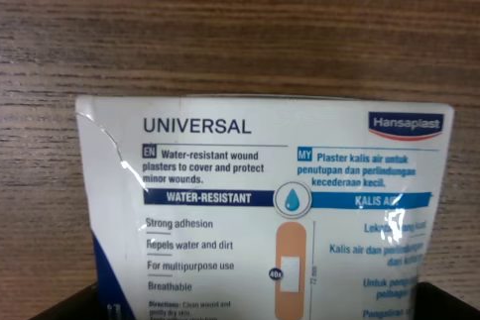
Prompt: I'd like to know the vertical offset, gripper frame, from my fingers' line to the white plaster box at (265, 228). No need to be exact. Use a full sentence.
Response: From the hand camera's perspective, the white plaster box is offset from the gripper centerline by 0.03 meters up.

Prompt: Depth of the white plaster box from the viewer? No need to be exact. Use a full sentence.
Response: The image puts the white plaster box at a depth of 0.07 meters.

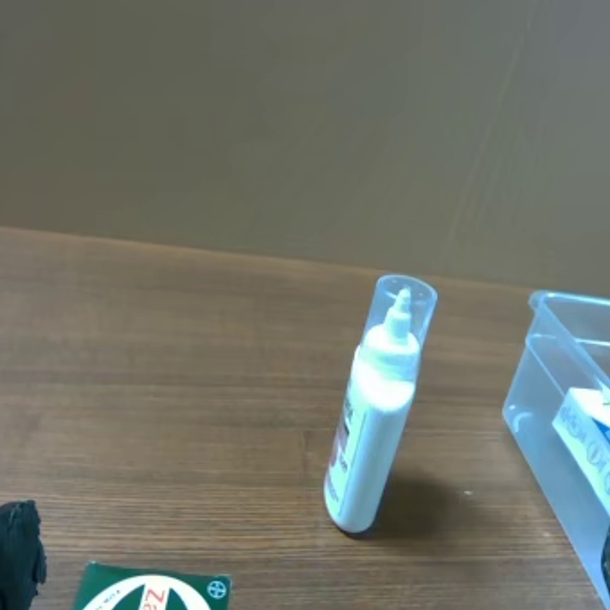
Prompt: Depth of the tub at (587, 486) from the viewer? No need to be exact. Use a full sentence.
Response: The image puts the tub at a depth of 0.32 meters.

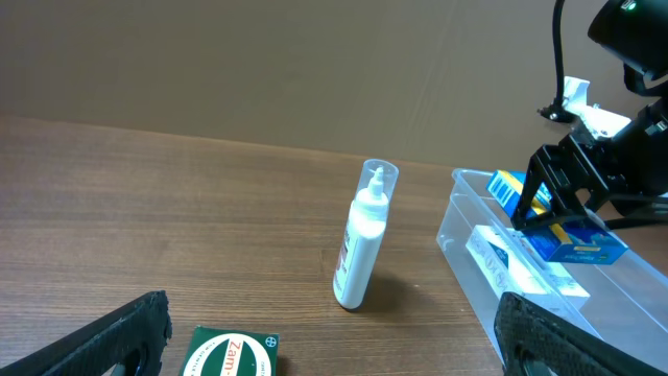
Prompt: Depth of the white box at (511, 264) from the viewer? No need to be exact. Use a full sentence.
Response: The image puts the white box at (511, 264) at a depth of 0.30 meters.

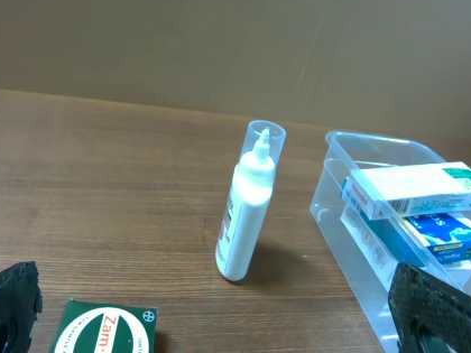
Prompt: Depth of the green pack from the viewer? No need to be exact. Use a full sentence.
Response: The image puts the green pack at a depth of 0.23 meters.

